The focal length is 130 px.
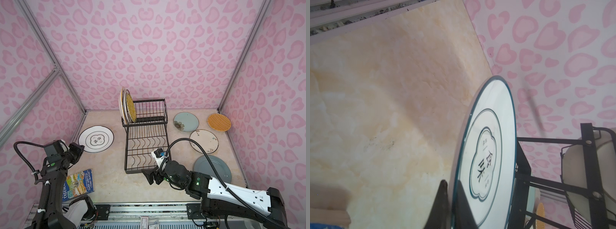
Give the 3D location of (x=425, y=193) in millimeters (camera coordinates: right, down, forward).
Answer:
(-79, 154, 262)

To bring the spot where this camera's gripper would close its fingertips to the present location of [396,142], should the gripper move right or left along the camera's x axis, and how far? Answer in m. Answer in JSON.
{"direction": "left", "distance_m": 0.111}

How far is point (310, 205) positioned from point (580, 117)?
74.3 cm

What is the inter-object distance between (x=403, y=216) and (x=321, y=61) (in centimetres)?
26.4

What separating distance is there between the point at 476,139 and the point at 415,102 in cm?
17.5

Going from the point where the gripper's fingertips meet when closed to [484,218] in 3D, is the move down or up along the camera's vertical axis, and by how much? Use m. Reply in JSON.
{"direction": "down", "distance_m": 0.074}

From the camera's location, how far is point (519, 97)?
0.58 meters

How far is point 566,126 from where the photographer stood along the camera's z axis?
57.8cm

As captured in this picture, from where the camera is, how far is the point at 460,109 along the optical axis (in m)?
0.36

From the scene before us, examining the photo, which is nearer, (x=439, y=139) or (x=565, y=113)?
(x=439, y=139)

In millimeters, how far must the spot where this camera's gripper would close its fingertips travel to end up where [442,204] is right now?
25

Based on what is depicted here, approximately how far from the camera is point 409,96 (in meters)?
0.25

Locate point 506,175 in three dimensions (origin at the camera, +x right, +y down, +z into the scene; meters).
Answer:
(0.071, 0.096, 0.223)

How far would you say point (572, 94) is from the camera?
1.611 ft

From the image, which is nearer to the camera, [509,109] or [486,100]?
[486,100]

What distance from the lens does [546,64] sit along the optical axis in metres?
0.46

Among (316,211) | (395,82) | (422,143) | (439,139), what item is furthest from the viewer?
(439,139)

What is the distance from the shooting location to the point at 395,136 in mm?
223

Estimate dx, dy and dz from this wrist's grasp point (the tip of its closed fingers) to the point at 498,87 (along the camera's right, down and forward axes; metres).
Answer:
(0.055, -0.082, 0.072)

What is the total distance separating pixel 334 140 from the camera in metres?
0.16

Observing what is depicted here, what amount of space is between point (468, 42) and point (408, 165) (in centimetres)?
38.0

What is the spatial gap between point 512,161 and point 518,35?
39.6 cm

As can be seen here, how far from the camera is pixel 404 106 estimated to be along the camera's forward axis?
9.43 inches

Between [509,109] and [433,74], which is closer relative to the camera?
[509,109]

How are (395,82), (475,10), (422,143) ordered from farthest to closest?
(475,10), (422,143), (395,82)

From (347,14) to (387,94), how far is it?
0.14m

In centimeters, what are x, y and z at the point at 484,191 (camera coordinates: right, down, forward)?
(2.6, 9.1, 16.6)
